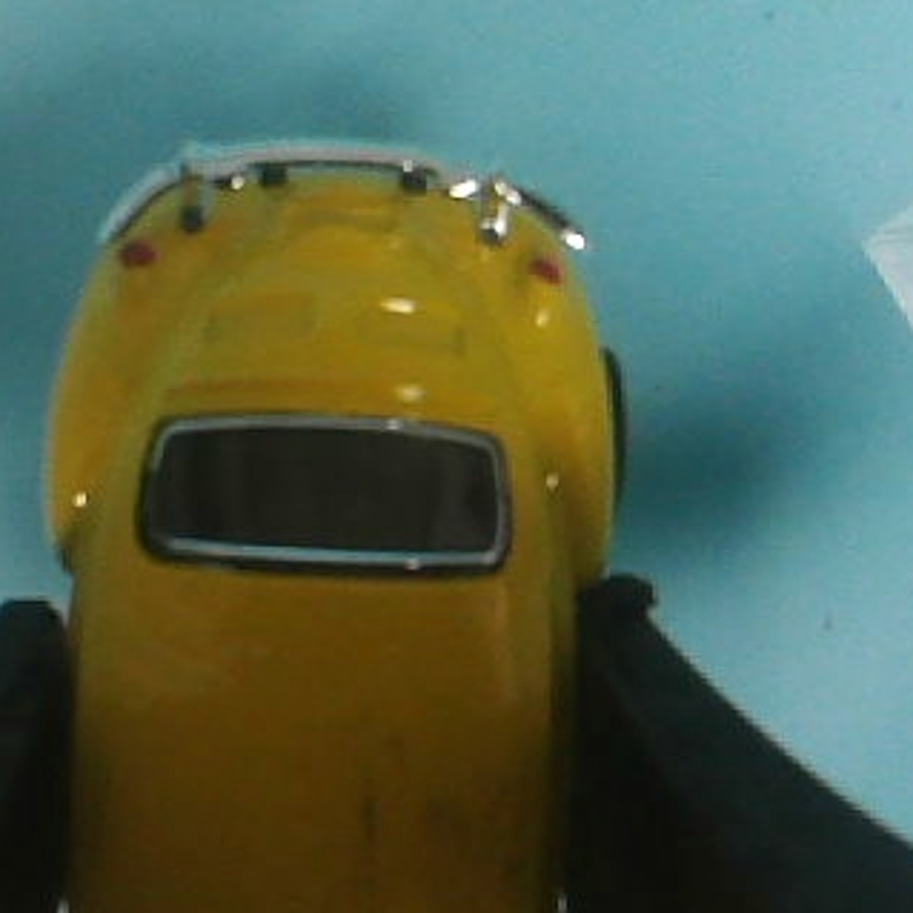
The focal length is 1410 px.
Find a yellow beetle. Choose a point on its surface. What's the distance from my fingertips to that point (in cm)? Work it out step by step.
Where the fingertips would meet: pixel (309, 779), depth ≈ 11.6 cm
Yellow beetle: pixel (342, 427), depth ≈ 10.1 cm
Forward = object depth - fingertip depth = 10.1 - 11.6 = -1.5 cm
Right of the fingertips ≈ 0.2 cm
Down from the fingertips ≈ -2.9 cm
Total distance = √(forward² + right² + down²) = √((-1.5)² + 0.2² + (-2.9)²) = 3.3 cm
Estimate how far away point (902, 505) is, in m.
0.165
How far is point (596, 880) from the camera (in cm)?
10.4
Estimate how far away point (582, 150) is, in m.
0.158
